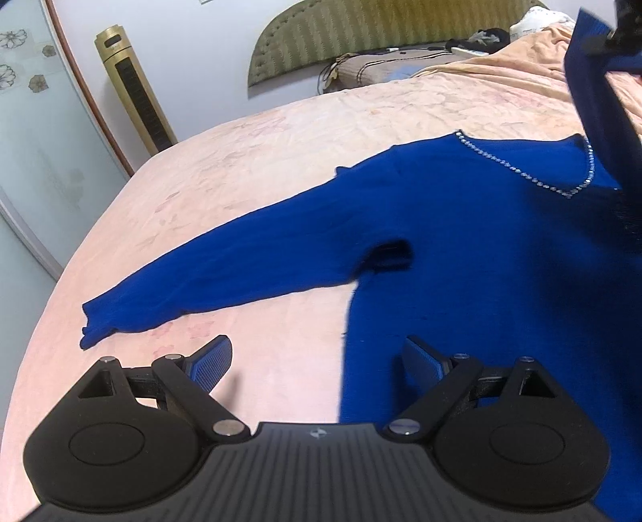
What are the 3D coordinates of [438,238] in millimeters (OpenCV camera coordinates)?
(92, -22, 216)

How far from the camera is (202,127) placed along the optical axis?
1.24 metres

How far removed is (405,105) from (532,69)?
1.181ft

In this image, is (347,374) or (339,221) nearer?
(347,374)

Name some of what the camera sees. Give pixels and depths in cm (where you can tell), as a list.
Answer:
- gold tower fan [133,88]: 83.5 cm
- peach bedspread [261,161]: 40.4 cm
- glass door [36,140]
- royal-blue sweater [481,249]: 19.8 cm
- pillow [381,68]: 81.6 cm

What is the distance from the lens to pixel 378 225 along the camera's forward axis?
207 millimetres

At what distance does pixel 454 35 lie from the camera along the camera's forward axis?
1084 mm

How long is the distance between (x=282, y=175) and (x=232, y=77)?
1.11 meters

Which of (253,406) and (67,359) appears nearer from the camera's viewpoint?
(253,406)

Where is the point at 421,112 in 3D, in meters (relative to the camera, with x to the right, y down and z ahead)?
(0.161, -0.241, 0.402)

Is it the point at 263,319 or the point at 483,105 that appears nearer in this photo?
the point at 263,319

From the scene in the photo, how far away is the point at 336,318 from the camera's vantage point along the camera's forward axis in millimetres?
199

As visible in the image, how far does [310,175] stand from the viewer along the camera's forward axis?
33.9 centimetres

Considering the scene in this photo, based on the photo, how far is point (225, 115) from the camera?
1.23 metres

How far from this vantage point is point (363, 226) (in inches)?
8.60

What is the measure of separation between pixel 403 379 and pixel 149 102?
1241mm

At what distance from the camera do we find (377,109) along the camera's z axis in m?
0.44

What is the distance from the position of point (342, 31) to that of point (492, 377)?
56.93 inches
